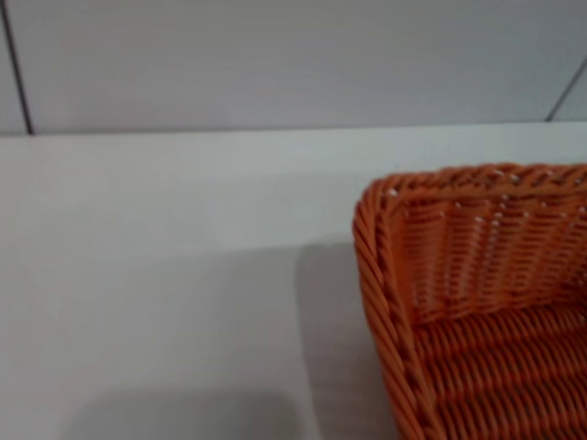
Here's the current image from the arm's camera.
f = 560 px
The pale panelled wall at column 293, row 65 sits 37.4 cm from the camera.
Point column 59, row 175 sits 35.7 cm from the camera.
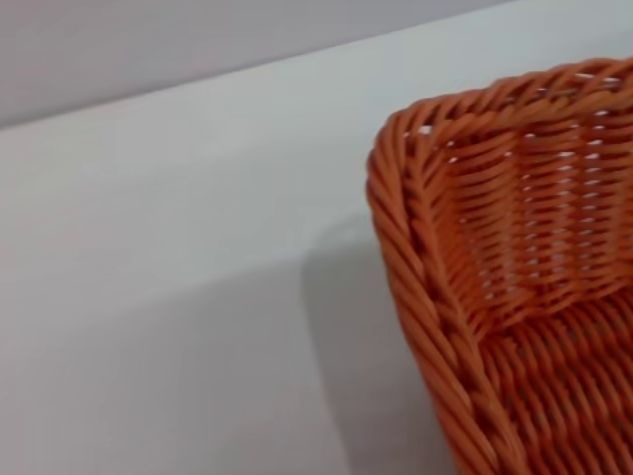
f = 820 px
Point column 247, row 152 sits 38.6 cm from the camera.
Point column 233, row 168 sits 38.0 cm from the camera.
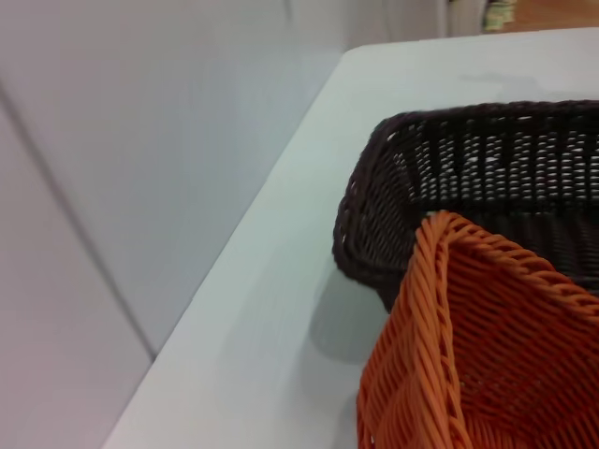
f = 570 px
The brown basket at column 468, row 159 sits 50.9 cm from the camera.
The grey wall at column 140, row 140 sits 43.9 cm from the camera.
